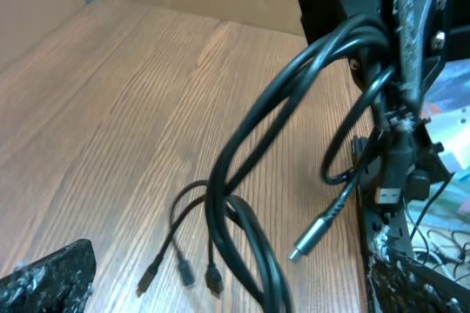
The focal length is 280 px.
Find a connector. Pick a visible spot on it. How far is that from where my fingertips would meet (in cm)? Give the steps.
Where the fingertips would meet: at (235, 256), depth ~ 9.5 cm
Connector: at (184, 269), depth ~ 38.3 cm
Forward = object depth - fingertip depth = 38.3 - 9.5 = 28.8 cm
Right of the fingertips ~ -7.3 cm
Down from the fingertips ~ 11.9 cm
Distance = sqrt(forward**2 + right**2 + down**2) = sqrt(28.8**2 + (-7.3)**2 + 11.9**2) = 32.0 cm
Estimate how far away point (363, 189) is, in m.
0.467
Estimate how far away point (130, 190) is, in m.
0.448
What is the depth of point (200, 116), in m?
0.570
